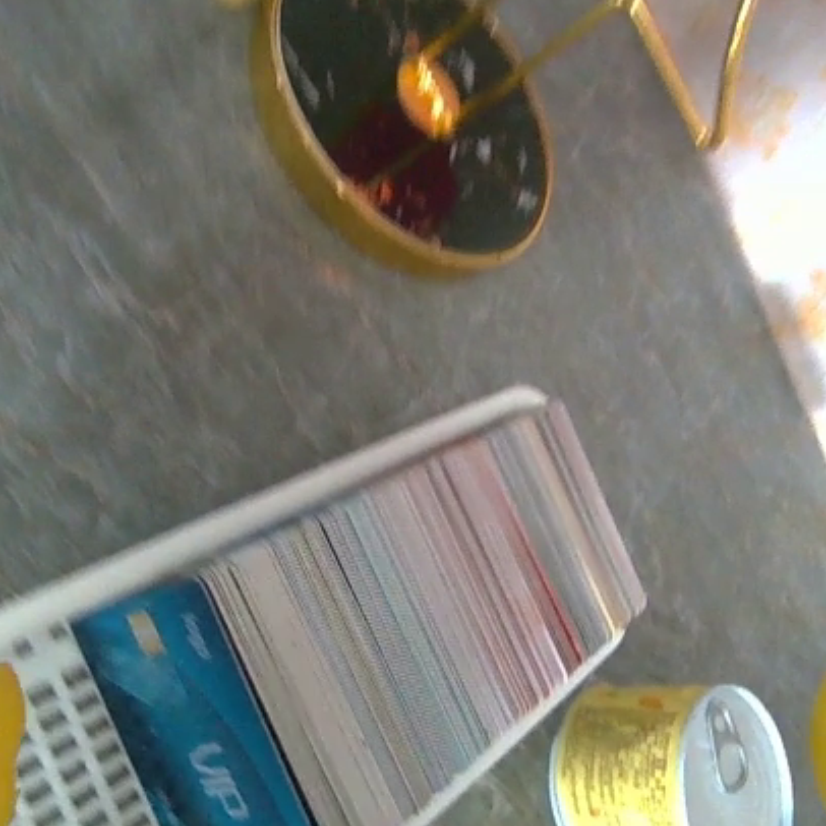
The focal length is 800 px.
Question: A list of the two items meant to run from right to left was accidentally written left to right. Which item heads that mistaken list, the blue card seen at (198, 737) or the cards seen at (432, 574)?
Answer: the blue card

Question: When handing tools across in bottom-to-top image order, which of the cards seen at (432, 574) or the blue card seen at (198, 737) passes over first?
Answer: the blue card

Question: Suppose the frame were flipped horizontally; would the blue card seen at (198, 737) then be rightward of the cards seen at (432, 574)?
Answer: yes

